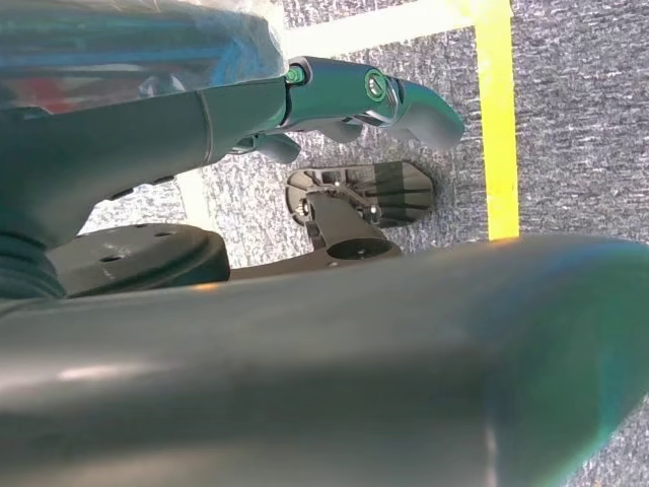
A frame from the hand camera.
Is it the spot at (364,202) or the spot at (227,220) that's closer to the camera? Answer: The spot at (364,202).
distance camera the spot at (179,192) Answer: 0.668 metres.
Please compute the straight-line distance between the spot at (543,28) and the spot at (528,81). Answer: 0.053 metres.
